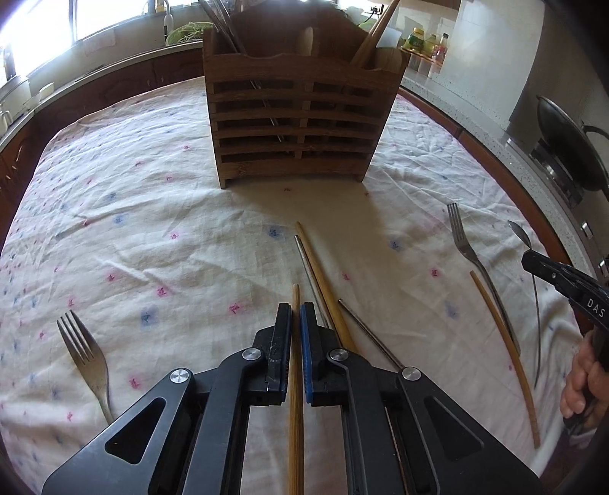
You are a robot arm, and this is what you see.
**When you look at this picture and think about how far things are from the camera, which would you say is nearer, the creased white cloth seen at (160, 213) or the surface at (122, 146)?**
the creased white cloth seen at (160, 213)

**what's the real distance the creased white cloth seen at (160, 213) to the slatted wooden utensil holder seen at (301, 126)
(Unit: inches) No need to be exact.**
5 inches

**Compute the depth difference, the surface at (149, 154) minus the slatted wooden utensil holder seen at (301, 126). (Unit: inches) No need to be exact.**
2 inches

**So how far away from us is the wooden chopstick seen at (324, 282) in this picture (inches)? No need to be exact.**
6 inches

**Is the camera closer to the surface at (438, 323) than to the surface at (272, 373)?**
no

